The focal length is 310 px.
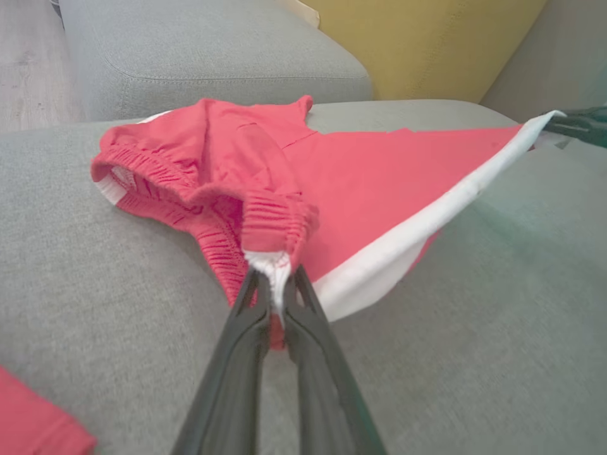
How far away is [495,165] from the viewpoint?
18.3 centimetres

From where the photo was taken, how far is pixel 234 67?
20.53 inches

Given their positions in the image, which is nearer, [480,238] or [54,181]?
[54,181]

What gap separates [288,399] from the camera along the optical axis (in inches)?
5.91

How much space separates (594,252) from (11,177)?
1.753 feet

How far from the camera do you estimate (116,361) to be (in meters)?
0.138

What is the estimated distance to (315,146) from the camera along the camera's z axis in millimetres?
286

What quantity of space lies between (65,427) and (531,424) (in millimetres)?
246

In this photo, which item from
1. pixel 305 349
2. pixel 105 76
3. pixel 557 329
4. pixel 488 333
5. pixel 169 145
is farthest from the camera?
pixel 105 76

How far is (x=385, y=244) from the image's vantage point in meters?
0.128

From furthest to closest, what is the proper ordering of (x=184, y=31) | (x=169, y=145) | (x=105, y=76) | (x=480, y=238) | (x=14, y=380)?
(x=184, y=31), (x=105, y=76), (x=480, y=238), (x=169, y=145), (x=14, y=380)

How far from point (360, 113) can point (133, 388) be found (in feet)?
1.303

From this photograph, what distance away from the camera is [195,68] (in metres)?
0.487

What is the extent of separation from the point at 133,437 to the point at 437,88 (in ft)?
2.669

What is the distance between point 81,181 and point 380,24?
74.3 centimetres

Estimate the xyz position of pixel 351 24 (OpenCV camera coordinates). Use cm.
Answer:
(11.7, -50.1, 78.6)

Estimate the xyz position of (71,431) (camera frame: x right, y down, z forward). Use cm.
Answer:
(-8.8, 7.8, 10.3)

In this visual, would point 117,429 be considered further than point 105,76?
No

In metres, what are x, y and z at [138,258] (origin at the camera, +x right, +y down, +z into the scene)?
(-0.101, 0.019, 0.179)

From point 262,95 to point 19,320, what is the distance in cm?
50.4

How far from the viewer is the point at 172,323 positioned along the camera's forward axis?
158 mm

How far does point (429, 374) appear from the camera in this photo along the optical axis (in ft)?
0.602

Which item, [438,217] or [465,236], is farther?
[465,236]
